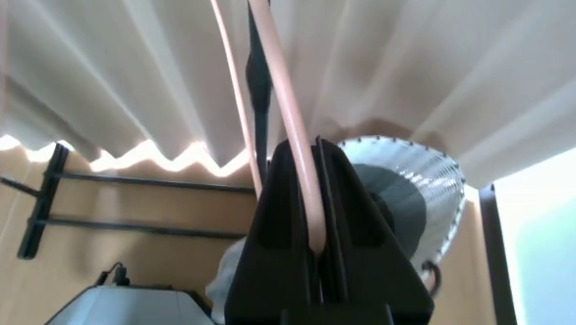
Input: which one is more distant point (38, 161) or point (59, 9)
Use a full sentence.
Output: Between point (38, 161) and point (59, 9), the object deeper in the scene is point (38, 161).
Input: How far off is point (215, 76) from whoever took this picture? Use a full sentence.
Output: The camera is separated from point (215, 76) by 0.69 m.
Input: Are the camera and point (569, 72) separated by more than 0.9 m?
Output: Nope.
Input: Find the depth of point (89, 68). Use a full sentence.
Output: Point (89, 68) is at a depth of 0.65 m.
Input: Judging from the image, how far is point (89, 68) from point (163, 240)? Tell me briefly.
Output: Straight-line distance, point (89, 68) to point (163, 240): 0.63 m.
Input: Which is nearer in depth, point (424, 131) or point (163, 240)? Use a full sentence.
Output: Between point (424, 131) and point (163, 240), the one more in the foreground is point (424, 131).
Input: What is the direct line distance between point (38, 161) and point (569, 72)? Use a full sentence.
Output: A string stretched from point (38, 161) to point (569, 72) would measure 1.55 m.
